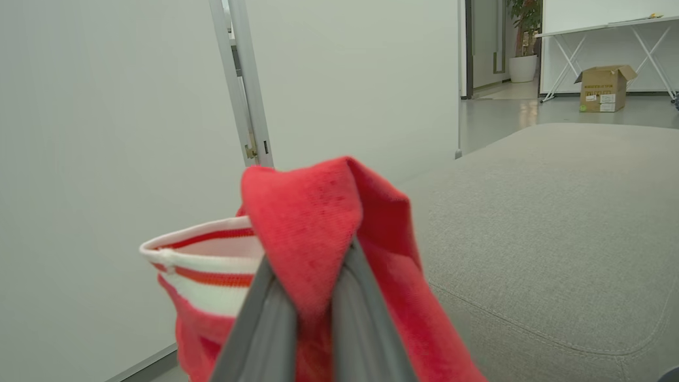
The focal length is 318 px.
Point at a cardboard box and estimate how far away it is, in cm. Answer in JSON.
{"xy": [604, 87], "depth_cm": 253.6}
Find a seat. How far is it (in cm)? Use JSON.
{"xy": [571, 219], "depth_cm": 51.3}
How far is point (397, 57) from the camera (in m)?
1.073
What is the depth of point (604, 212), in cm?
51.4
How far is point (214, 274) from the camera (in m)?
0.122
